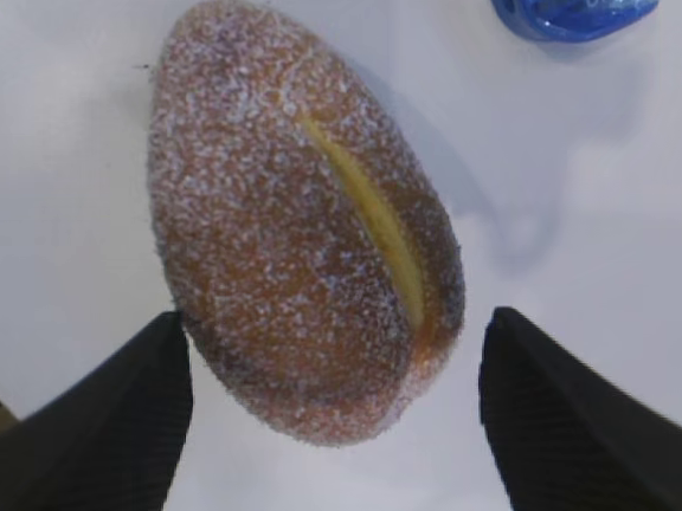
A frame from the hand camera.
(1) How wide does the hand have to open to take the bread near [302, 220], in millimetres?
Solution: 57 mm
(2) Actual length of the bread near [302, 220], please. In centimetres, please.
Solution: 10.2 cm
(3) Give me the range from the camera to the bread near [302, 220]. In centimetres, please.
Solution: 11.0 cm
